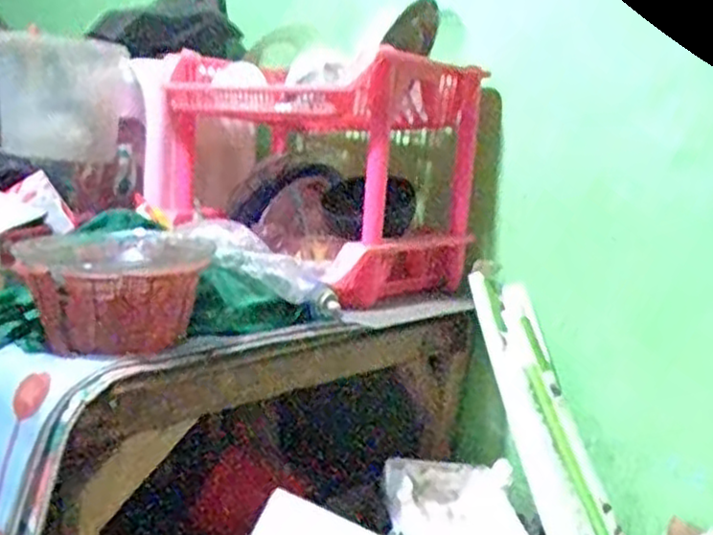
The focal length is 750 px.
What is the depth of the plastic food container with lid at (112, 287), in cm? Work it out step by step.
Opposite edges: (10, 253), (213, 253)
Real span ≈ 23.1 cm
Apparent span = 213 − 10 = 203 px
Depth = focal length × real span / apparent span = 750 × 23.1 / 203 = 85.3 cm
